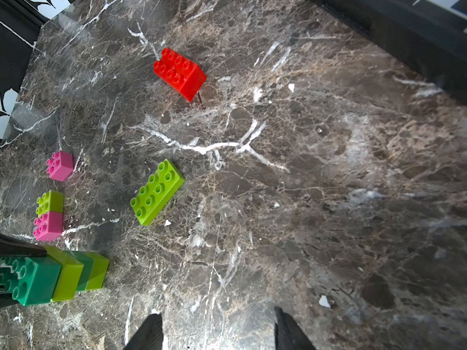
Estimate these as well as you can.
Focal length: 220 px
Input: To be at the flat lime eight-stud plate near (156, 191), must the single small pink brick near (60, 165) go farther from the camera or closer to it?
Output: closer
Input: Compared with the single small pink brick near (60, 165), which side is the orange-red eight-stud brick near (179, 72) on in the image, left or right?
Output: right
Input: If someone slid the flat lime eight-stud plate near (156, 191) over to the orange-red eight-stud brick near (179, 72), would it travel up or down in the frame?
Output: up
